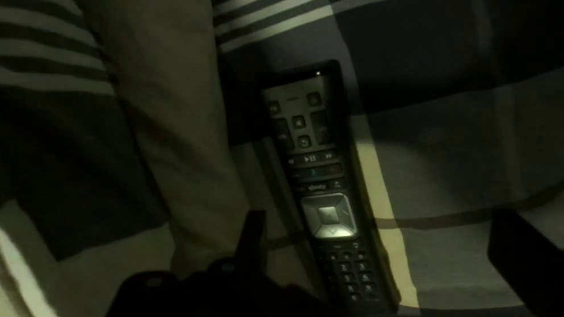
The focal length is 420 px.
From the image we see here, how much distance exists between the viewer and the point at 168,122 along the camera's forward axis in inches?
9.09

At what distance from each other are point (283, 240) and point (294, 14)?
0.160 m

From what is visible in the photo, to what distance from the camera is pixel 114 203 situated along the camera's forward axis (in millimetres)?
167

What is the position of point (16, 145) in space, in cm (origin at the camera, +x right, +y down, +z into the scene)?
(-8.3, -0.4, 13.4)

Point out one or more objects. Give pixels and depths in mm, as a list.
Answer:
- pillow (22,161): 135 mm
- remote (328,212): 275 mm

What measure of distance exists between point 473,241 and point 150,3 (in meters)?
0.238

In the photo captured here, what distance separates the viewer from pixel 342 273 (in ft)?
0.977

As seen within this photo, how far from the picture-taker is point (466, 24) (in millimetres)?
220

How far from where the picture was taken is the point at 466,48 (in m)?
0.224

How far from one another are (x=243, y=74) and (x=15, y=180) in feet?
0.527

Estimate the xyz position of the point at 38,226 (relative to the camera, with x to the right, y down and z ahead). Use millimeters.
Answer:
(-76, 21, 133)

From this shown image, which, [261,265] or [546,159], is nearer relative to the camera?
[261,265]

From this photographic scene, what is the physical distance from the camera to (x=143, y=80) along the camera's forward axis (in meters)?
0.220

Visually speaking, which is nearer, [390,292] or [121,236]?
[121,236]

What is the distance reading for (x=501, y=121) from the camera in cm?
23.5

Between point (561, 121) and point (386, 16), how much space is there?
12.0cm

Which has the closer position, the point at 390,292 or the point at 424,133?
the point at 424,133

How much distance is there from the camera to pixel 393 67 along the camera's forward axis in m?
0.238
